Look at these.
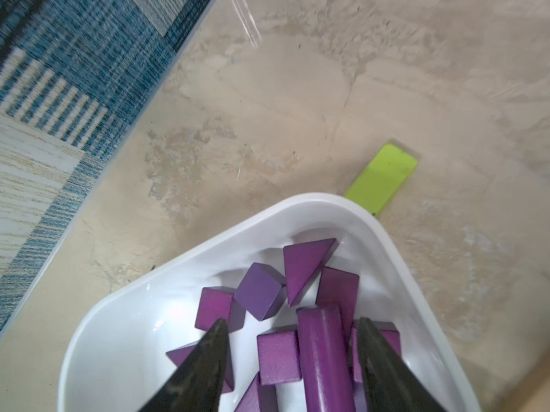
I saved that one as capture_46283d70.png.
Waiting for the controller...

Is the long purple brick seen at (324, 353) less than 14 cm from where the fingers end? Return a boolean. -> true
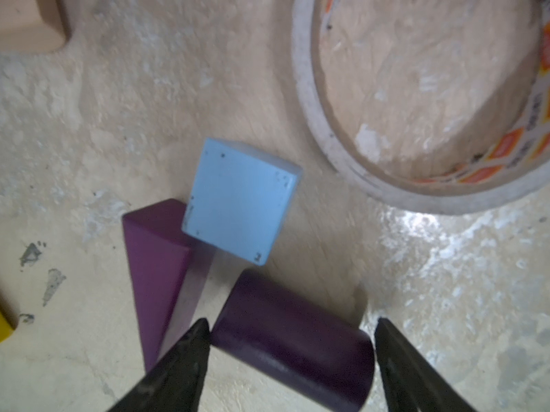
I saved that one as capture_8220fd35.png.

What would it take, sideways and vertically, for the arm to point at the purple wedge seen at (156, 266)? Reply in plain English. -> Go 4.8 cm to the left and 3.3 cm up.
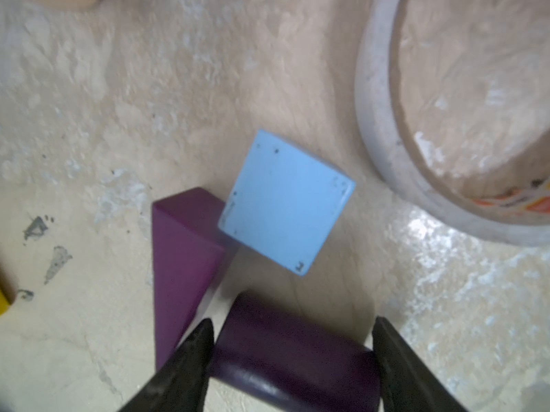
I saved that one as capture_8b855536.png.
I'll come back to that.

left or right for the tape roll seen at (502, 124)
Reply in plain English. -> That's right.
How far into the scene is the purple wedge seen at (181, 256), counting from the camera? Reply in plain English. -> That's 7.1 cm.
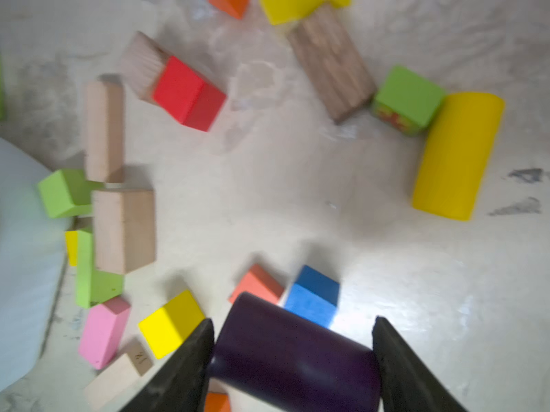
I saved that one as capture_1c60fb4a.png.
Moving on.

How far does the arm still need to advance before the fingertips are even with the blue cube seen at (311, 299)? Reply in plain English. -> 3.9 cm ahead.
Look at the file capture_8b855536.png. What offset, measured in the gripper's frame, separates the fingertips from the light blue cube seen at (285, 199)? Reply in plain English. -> 0.3 cm to the left, 6.0 cm up and 0.3 cm back to reach the light blue cube seen at (285, 199).
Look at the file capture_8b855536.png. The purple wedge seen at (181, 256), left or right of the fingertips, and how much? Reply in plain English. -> That's 3.5 cm to the left.
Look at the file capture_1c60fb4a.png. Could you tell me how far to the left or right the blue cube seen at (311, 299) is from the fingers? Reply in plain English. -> 1.0 cm to the right or so.
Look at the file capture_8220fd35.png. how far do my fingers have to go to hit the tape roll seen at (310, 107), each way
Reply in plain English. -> You'd move 0.4 cm to the right, 8.1 cm up and 1.2 cm forward.
